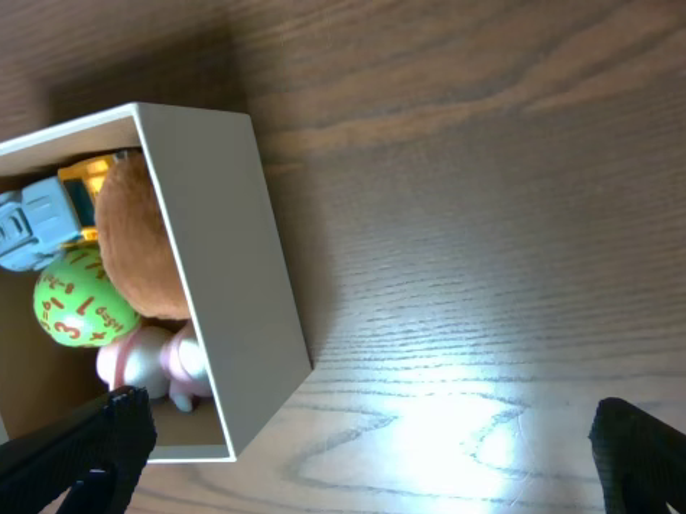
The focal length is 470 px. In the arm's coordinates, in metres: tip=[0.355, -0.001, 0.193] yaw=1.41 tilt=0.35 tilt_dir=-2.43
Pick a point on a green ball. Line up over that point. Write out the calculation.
Green ball: pixel (85, 315)
Going straight down, the gripper lands at: (459, 247)
Gap right in the image ≈ -0.226 m
Gap up in the image ≈ -0.044 m
Image right, in the arm's axes = (cos(yaw), sin(yaw)) = (cos(1.41), sin(1.41)) = (0.160, 0.987)
Image up, in the arm's axes = (-sin(yaw), cos(yaw)) = (-0.987, 0.160)
Move = gap right * image right + gap up * image up = -0.226 * (0.160, 0.987) + (-0.044) * (-0.987, 0.160) = (0.007, -0.230) m
Target = tip + move = (0.355, -0.001) + (0.007, -0.230) = (0.362, -0.231) m
Length of the move = sqrt(0.007^2 + (-0.230)^2) = 0.230 m
Already lined up (within 0.02 m)? 0.230 >= 0.02, so no
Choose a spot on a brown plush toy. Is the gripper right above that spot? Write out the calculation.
Brown plush toy: pixel (136, 251)
Going straight down, the gripper lands at: (459, 247)
Gap right in the image ≈ -0.165 m
Gap up in the image ≈ 0.005 m
Image right, in the arm's axes = (cos(yaw), sin(yaw)) = (cos(1.41), sin(1.41)) = (0.160, 0.987)
Image up, in the arm's axes = (-sin(yaw), cos(yaw)) = (-0.987, 0.160)
Move = gap right * image right + gap up * image up = -0.165 * (0.160, 0.987) + 0.005 * (-0.987, 0.160) = (-0.031, -0.162) m
Target = tip + move = (0.355, -0.001) + (-0.031, -0.162) = (0.324, -0.163) m
Length of the move = sqrt((-0.031)^2 + (-0.162)^2) = 0.165 m
Lined up (within 0.02 m)? 0.165 >= 0.02, so no
